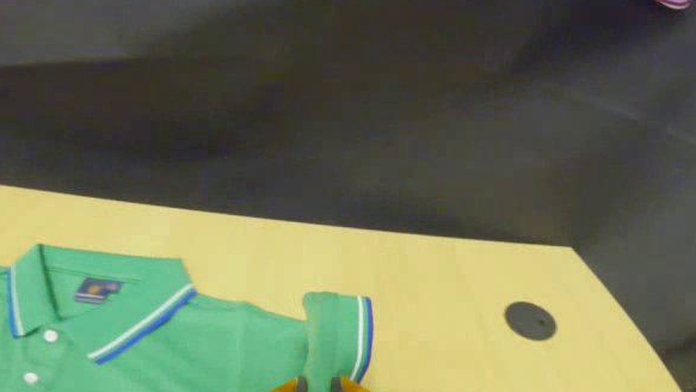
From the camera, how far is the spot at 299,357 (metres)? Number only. 0.229
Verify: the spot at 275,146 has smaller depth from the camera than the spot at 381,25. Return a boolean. False
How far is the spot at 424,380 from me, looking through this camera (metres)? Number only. 0.233
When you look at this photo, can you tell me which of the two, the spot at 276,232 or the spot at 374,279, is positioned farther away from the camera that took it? spot at 276,232
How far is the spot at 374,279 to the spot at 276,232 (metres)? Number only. 0.119
